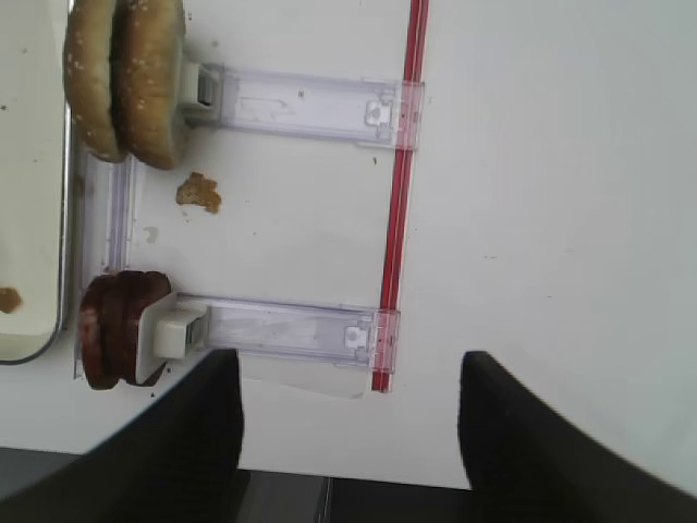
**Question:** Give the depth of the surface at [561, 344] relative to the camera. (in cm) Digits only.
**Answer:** 33

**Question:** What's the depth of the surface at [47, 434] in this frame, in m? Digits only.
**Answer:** 0.33

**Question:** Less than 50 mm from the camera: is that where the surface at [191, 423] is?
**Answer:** No

